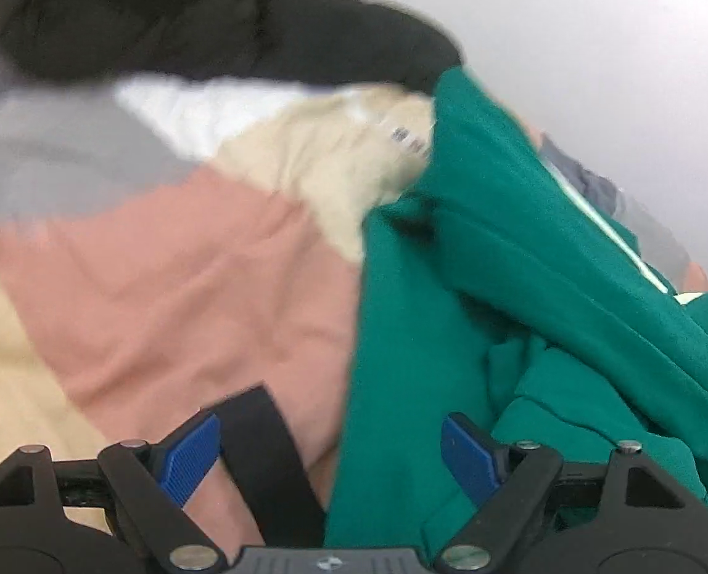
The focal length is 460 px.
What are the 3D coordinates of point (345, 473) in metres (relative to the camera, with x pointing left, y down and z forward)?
(0.003, 0.086, 0.200)

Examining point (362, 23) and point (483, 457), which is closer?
point (483, 457)

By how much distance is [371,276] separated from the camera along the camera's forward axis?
0.943 ft

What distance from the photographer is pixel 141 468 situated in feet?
0.267

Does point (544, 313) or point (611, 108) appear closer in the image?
point (544, 313)

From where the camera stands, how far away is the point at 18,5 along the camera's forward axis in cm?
26.3

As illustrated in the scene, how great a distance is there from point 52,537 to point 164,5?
0.429m

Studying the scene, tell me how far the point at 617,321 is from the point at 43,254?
14.39 inches

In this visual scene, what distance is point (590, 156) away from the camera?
1.374m

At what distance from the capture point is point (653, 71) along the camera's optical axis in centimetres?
113.1

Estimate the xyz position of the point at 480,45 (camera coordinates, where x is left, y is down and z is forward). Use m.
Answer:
(-0.417, -0.790, 1.316)

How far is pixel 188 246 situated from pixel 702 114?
162.9cm

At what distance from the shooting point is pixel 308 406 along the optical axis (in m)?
0.222

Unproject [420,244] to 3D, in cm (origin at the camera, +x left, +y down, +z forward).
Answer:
(-5.1, -3.2, 34.6)

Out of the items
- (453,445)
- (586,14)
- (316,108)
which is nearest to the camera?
(453,445)

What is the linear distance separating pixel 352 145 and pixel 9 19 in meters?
0.340

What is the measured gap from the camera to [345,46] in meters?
0.462

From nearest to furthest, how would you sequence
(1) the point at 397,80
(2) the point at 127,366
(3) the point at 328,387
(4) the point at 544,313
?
(2) the point at 127,366 → (3) the point at 328,387 → (4) the point at 544,313 → (1) the point at 397,80

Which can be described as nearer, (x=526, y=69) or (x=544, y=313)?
(x=544, y=313)

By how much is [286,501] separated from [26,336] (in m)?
0.148

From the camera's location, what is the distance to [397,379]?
250 millimetres

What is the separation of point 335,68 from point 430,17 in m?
1.108

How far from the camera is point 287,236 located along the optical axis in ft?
0.873
